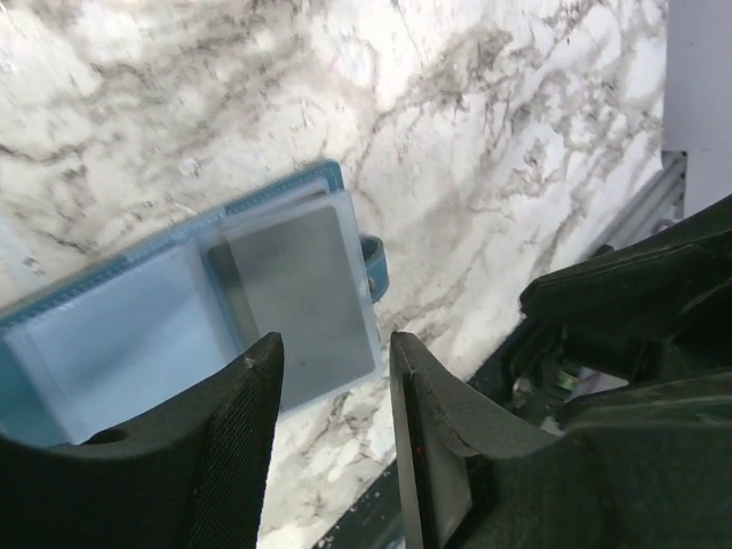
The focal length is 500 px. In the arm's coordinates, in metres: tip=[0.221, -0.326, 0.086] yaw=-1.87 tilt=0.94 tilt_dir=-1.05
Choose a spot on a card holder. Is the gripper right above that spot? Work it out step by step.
Card holder: at (265, 268)
Going straight down, the gripper lands at: (233, 301)
Error right in the picture ≈ 0.014 m
Error up in the picture ≈ 0.011 m
Picture right, in the arm's axes = (cos(yaw), sin(yaw)) = (cos(-1.87), sin(-1.87)) = (-0.295, -0.956)
Picture up, in the arm's axes = (-sin(yaw), cos(yaw)) = (0.956, -0.295)
Move = error right × picture right + error up × picture up = 0.014 × (-0.295, -0.956) + 0.011 × (0.956, -0.295) = (0.006, -0.017) m
New position = tip + move = (0.221, -0.326) + (0.006, -0.017) = (0.227, -0.343) m
Distance to move = √(0.006² + (-0.017)²) = 0.018 m
Lined up (within 0.02 m)? 0.018 < 0.02, so yes
